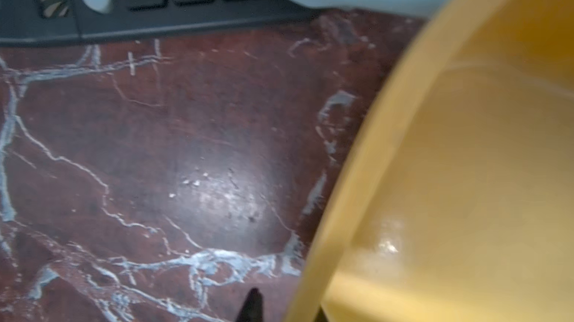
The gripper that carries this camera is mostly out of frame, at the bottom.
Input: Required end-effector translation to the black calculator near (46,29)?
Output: 8.5 cm left, 8.8 cm up and 3.7 cm forward
